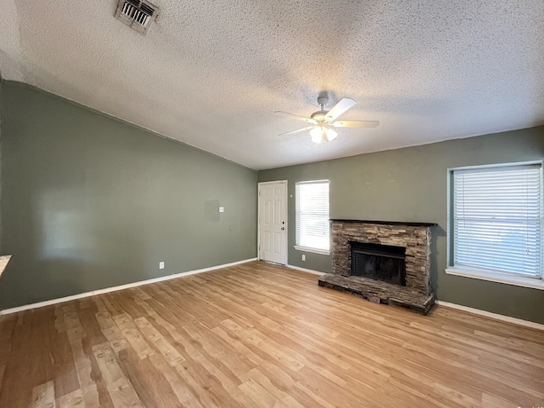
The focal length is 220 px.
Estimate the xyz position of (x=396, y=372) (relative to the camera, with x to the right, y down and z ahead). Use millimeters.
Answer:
(1078, 1465, 1921)

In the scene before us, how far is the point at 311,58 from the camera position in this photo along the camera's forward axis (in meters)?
1.95

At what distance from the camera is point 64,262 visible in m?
3.45

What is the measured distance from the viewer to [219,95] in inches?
108

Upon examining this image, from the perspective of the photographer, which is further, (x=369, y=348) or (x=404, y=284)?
(x=404, y=284)

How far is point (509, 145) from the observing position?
2819 mm

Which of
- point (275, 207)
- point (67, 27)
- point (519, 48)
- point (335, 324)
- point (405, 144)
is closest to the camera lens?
point (519, 48)

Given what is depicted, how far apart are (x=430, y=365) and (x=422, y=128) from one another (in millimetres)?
2757

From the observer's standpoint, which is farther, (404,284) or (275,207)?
(275,207)

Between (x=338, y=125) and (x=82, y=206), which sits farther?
(x=82, y=206)

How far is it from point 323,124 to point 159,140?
11.4 feet

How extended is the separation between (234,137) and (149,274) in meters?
3.02

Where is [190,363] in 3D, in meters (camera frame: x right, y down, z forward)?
(-0.75, 1.47, 2.07)

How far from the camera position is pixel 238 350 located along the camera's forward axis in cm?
225

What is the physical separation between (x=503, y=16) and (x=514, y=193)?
8.24 ft

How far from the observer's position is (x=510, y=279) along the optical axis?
2769 mm

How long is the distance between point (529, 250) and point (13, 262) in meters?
6.79

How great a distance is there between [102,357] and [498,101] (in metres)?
4.66

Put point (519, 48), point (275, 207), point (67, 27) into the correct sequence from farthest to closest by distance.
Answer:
point (275, 207), point (67, 27), point (519, 48)

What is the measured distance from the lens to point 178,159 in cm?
469

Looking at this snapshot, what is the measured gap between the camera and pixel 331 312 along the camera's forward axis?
120 inches

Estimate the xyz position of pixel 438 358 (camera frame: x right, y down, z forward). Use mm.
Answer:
(1579, 1464, 2091)

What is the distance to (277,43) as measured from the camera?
6.10ft
